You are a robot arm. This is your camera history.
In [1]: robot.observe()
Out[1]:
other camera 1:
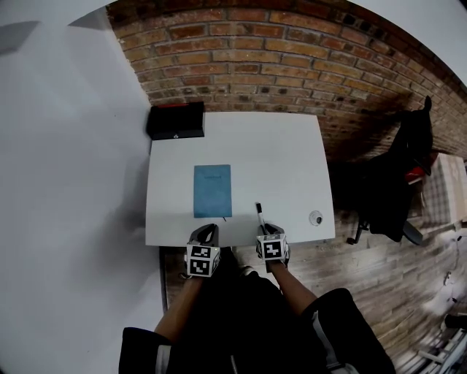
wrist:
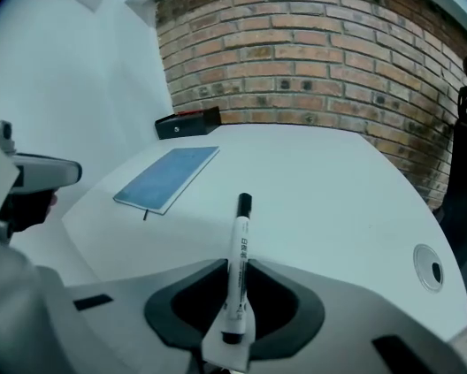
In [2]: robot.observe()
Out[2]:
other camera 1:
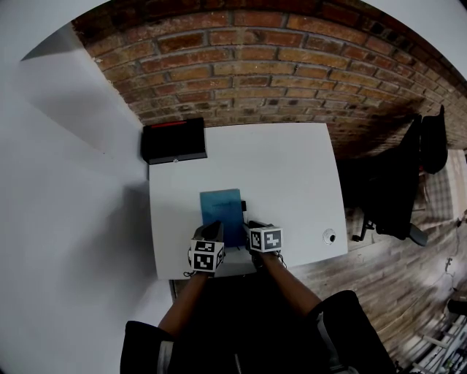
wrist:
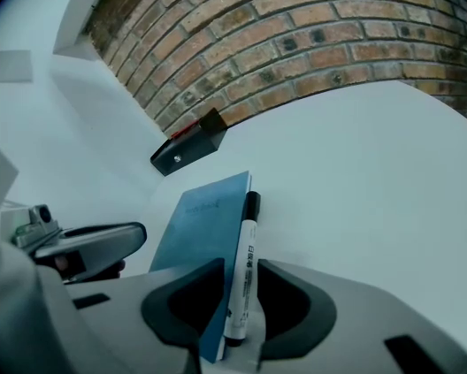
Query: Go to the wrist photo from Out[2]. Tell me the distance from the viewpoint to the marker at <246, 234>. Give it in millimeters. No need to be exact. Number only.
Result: 125
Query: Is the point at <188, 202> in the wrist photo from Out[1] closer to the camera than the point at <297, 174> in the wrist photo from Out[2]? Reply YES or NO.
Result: NO.
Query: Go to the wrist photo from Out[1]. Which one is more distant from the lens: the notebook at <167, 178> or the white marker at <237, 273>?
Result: notebook
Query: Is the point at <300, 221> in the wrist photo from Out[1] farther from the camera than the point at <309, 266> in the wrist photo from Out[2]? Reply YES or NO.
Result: YES.
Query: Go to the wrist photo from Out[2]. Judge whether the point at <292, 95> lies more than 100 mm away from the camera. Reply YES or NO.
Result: YES.
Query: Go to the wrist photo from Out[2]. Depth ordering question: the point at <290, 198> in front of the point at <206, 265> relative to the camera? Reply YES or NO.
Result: NO.
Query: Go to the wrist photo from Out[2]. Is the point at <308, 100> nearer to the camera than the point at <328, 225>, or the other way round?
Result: point at <328, 225>
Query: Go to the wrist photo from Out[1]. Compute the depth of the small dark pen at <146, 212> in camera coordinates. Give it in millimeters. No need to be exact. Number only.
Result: 183
